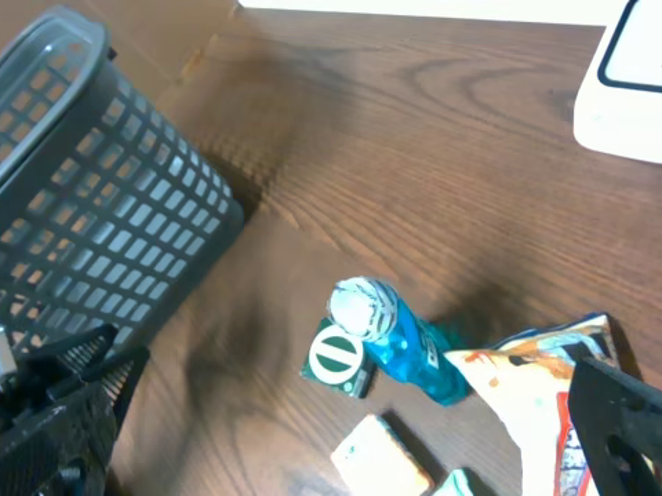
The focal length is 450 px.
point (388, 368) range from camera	0.297 m.
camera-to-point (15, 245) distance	0.421 m.
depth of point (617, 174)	0.398 m.
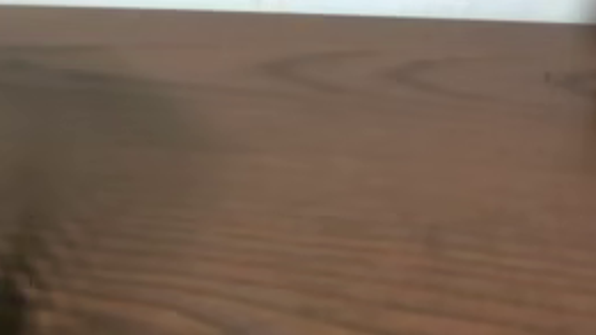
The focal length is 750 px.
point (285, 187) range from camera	0.409 m.
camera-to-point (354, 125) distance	0.464 m.
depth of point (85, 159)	0.424 m.
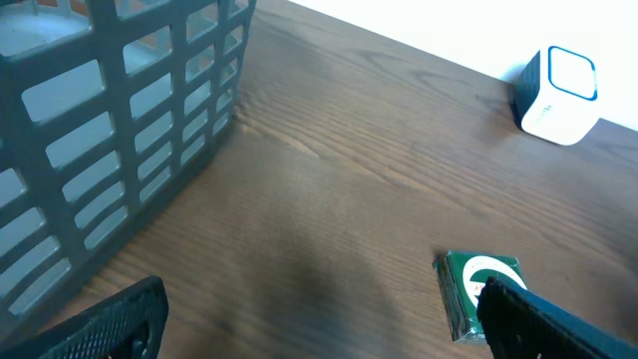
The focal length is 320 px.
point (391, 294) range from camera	0.245 m.
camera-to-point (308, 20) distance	0.524 m.
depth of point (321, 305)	0.227 m.
